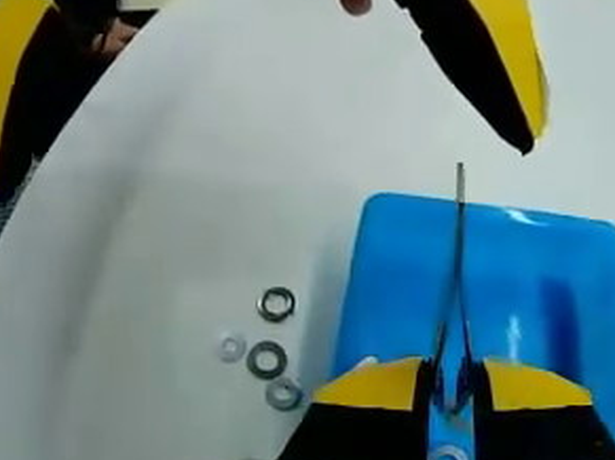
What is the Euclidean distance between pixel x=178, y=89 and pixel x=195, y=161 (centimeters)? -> Around 8.9 centimeters
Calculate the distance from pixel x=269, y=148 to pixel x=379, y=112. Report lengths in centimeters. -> Around 8.4 centimeters
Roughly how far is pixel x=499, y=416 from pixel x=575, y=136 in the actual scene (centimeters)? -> Around 28.3 centimeters
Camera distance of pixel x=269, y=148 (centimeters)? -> Around 29.4 centimeters
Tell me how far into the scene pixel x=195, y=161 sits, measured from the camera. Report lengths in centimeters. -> Around 29.1 centimeters
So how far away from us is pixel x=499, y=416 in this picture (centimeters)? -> Around 8.0 centimeters
